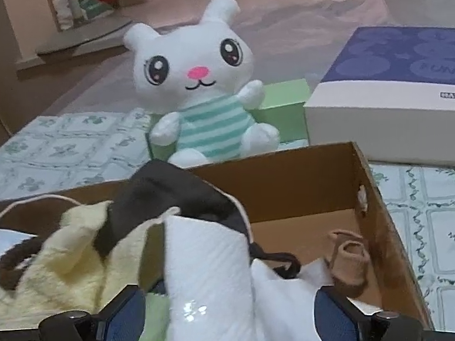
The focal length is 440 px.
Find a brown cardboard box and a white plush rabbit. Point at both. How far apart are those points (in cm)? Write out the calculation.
Brown cardboard box: pixel (389, 229), depth ~ 23.8 cm
White plush rabbit: pixel (205, 94), depth ~ 41.1 cm
Difference across the image ~ 16.0 cm
Depth difference = 41.1 - 23.8 = 17.3 cm
Total distance = sqrt(difference across the image**2 + depth difference**2) = sqrt(16.0**2 + 17.3**2) = 23.6 cm
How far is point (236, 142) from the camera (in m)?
0.426
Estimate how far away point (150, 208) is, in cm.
28.9
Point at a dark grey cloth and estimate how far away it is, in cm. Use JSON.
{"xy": [171, 194], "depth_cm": 29.0}
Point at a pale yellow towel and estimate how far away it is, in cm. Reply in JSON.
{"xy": [71, 283], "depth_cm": 26.1}
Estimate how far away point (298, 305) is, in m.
0.225
